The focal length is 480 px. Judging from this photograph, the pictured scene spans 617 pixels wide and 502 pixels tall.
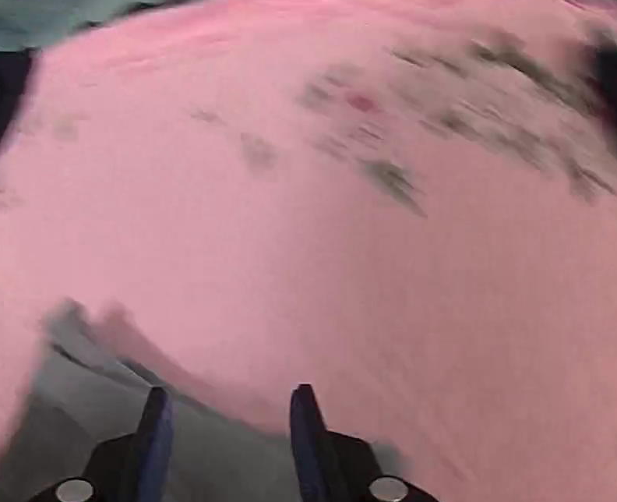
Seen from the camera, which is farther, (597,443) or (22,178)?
(22,178)

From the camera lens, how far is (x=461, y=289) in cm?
28.8

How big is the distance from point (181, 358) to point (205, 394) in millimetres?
32

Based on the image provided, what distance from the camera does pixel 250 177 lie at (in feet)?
1.22

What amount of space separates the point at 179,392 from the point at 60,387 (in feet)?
0.28

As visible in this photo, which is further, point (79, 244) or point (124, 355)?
point (79, 244)

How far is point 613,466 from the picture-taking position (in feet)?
0.67

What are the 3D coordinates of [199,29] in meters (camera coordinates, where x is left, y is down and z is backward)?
(0.117, -0.255, -0.492)

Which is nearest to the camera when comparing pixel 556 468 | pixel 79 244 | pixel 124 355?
pixel 556 468

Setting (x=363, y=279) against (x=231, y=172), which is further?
(x=231, y=172)

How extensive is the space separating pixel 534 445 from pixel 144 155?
0.38 m

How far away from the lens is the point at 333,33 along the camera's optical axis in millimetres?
455

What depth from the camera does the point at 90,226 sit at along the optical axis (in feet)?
1.23

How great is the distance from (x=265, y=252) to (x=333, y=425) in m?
0.13

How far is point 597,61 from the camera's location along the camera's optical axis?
1.140ft

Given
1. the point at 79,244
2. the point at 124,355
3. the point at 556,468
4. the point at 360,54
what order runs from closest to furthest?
the point at 556,468
the point at 124,355
the point at 79,244
the point at 360,54

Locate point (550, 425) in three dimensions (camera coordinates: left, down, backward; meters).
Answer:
(-0.138, 0.093, -0.227)

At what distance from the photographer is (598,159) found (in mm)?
328

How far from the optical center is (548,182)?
0.32 meters

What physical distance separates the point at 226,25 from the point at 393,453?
1.507 feet

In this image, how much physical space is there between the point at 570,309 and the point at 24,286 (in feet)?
1.36

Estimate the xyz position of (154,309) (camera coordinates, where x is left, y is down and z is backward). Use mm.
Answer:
(106, 40, -316)

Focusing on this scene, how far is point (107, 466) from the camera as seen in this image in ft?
0.26
